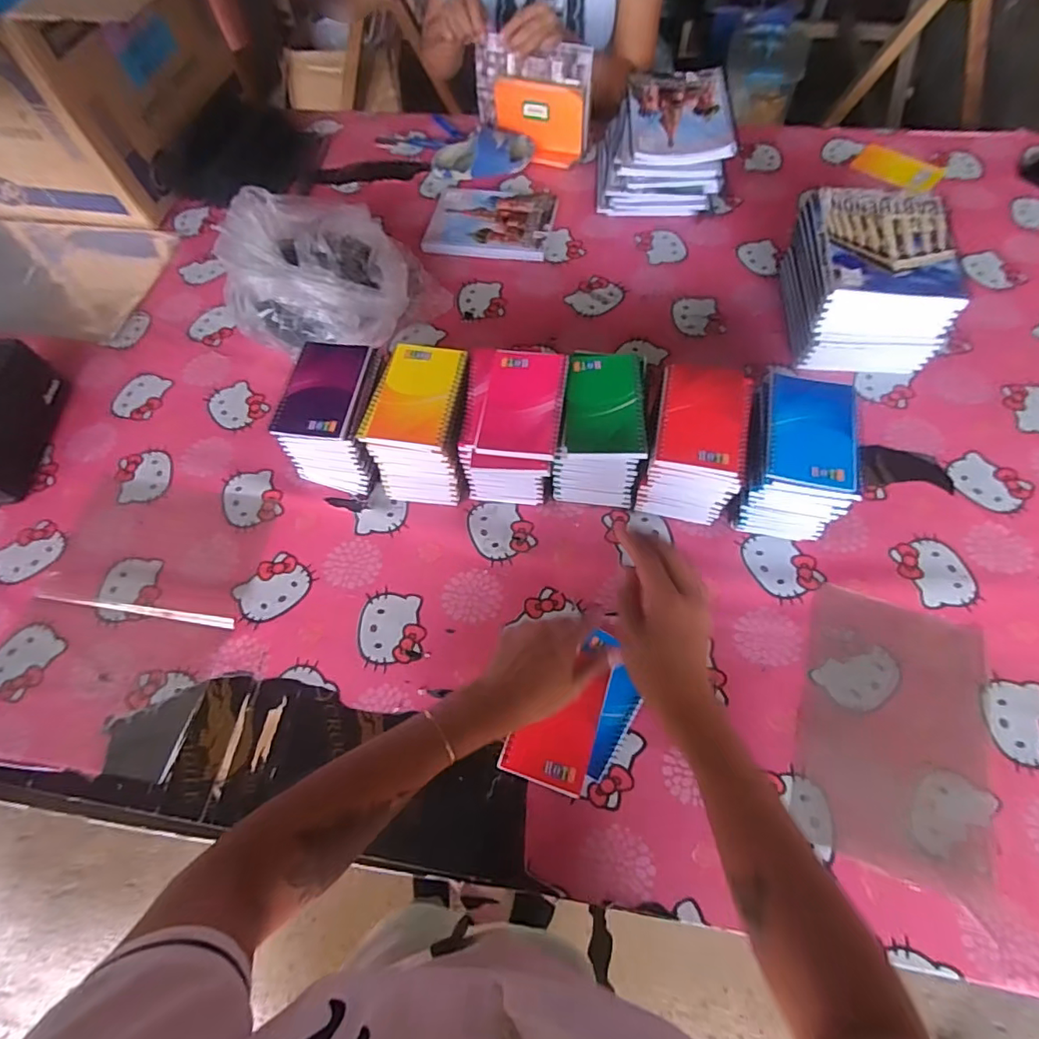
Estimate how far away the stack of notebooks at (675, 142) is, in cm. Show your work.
Edge pixels: (666, 74), (666, 217)
Real size: about 23.0 cm
Size in pixels = 217 - 74 = 143 px
Focal length: about 550 px
Depth = focal length * real size / size in pixels = 550 * 23.0 / 143 = 88.5 cm
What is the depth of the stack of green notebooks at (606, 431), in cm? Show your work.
Edge pixels: (614, 354), (594, 506)
Real size: about 17.7 cm
Size in pixels = sqrt((614 - 594)^2 + (506 - 354)^2) = 153 px
Depth = focal length * real size / size in pixels = 550 * 17.7 / 153 = 63.6 cm
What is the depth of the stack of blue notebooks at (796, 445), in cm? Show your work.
Edge pixels: (796, 376), (797, 542)
Real size: about 18.0 cm
Size in pixels = sqrt((797 - 796)^2 + (542 - 376)^2) = 166 px
Depth = focal length * real size / size in pixels = 550 * 18.0 / 166 = 59.6 cm
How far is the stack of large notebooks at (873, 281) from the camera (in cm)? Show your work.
Edge pixels: (780, 281), (967, 282)
Real size: about 24.4 cm
Size in pixels = sqrt((967 - 780)^2 + (282 - 281)^2) = 187 px
Depth = focal length * real size / size in pixels = 550 * 24.4 / 187 = 71.8 cm
